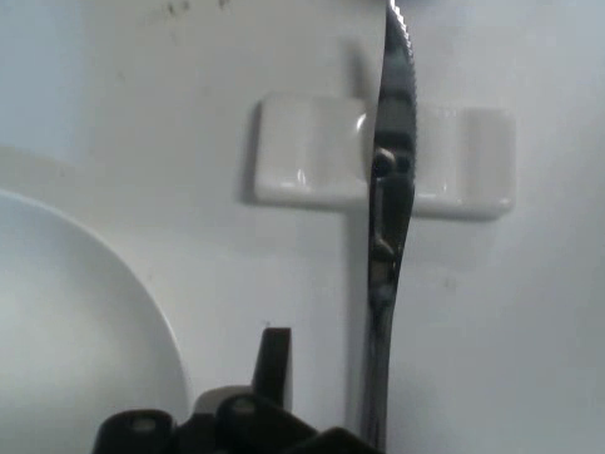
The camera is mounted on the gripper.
From where this photo was taken, how far away is the knife at (390,177), in centimetres? Leave out the unit.
28
Please verify whether the lens is less than 20 centimeters from the surface at (517,430).
no
Compute the norm of the vector from the surface at (299,98) to the knife at (390,177). Measure in centimetres. Leave out the unit.
5
I want to know how far the surface at (203,102) is from the camera. Measure in centimetres. Leave out the unit.
30
Tell me the distance from the viewpoint to the surface at (36,154). Measure in centimetres. Leave out the unit.
30
